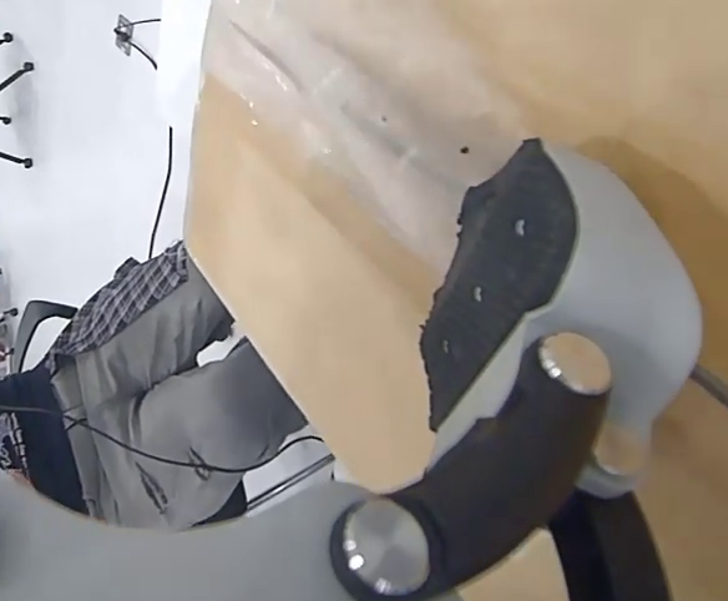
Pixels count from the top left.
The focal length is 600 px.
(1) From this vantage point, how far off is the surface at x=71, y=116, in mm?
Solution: 2287 mm.
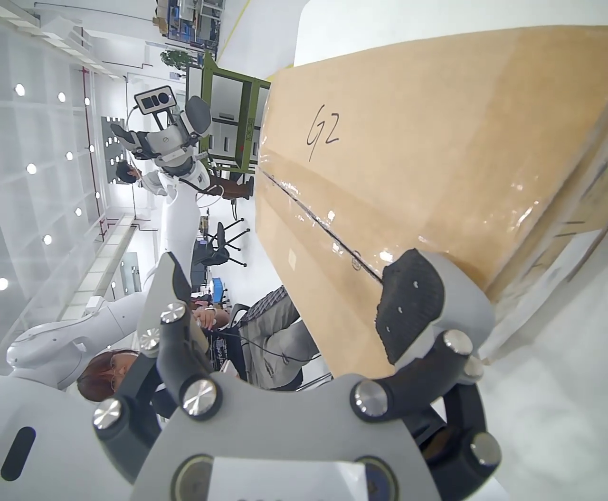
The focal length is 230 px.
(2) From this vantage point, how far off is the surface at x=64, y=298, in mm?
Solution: 4342 mm.
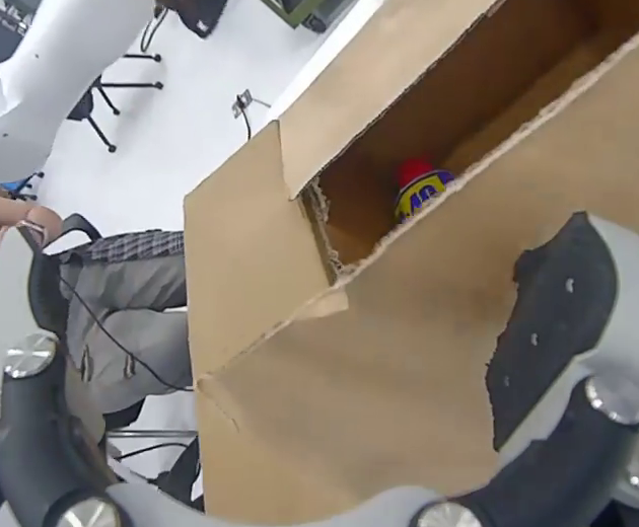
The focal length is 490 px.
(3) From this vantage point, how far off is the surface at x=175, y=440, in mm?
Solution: 1258 mm.
